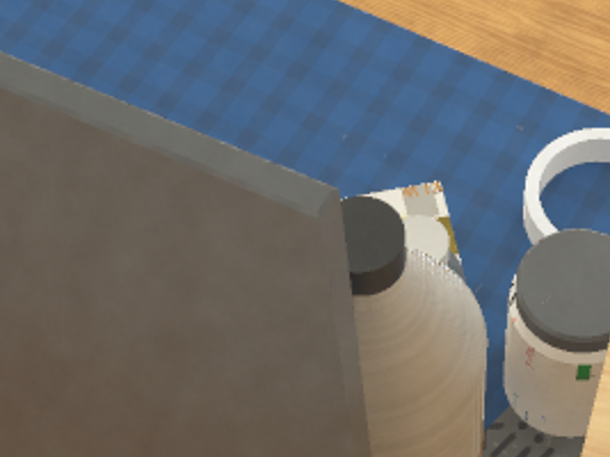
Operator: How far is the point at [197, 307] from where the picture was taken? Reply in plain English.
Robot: The camera is 35.0 cm from the point at [197, 307].
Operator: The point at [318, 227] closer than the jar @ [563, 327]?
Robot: Yes.
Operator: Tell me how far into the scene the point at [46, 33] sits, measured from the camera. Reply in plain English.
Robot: Roughly 94.4 cm.
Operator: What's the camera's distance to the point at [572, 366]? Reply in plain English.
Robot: 68.5 cm.
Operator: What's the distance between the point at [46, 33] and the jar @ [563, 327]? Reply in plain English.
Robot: The distance is about 43.2 cm.
